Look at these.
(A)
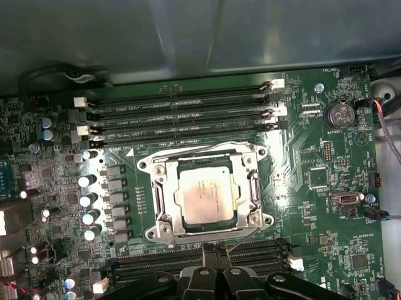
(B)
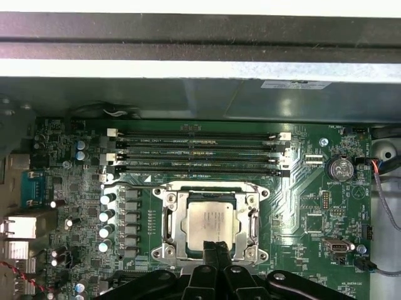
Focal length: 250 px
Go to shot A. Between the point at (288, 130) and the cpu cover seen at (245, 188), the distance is 2.3 inches.
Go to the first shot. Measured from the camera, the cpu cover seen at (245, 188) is 7.5 inches away.
